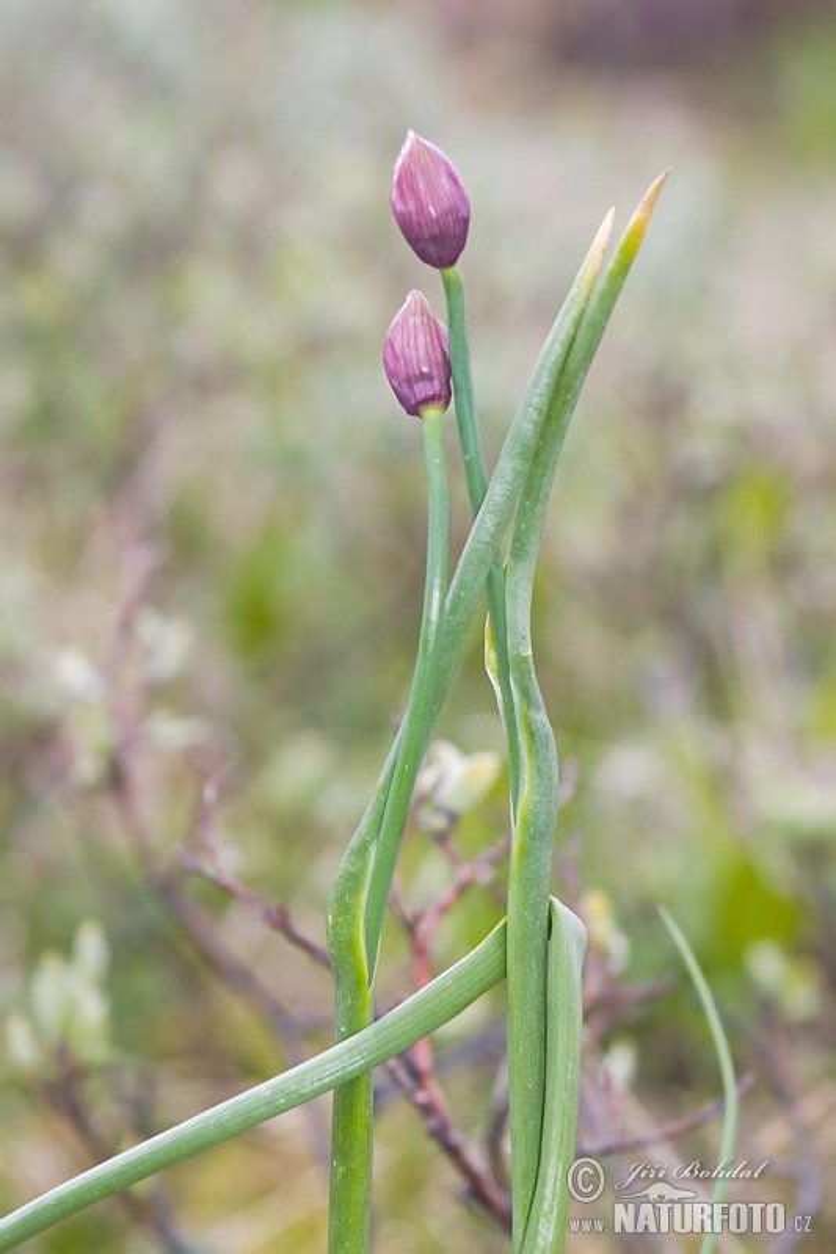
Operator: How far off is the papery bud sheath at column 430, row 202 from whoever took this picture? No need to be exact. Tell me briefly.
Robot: 0.26m.
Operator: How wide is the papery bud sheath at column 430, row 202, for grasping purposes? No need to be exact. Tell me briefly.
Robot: The papery bud sheath at column 430, row 202: about 0.01m.
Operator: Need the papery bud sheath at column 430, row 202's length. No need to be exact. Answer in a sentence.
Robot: It comes to about 0.02m.
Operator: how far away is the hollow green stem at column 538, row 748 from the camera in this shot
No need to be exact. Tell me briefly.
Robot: 0.26m, roughly.
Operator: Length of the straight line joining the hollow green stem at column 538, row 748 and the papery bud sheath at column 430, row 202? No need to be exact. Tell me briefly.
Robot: Somewhere around 0.08m.
